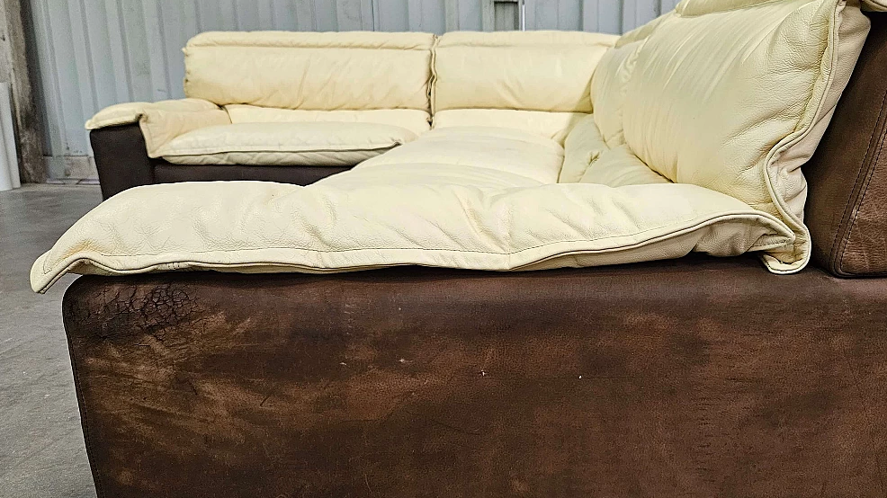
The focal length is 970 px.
For this image, determine the depth of the modular corner sofa at (585,362).
That's 956 mm.
Can you measure the quilted leather cushion at (410,215) to the modular corner sofa at (585,362)?
~224 mm
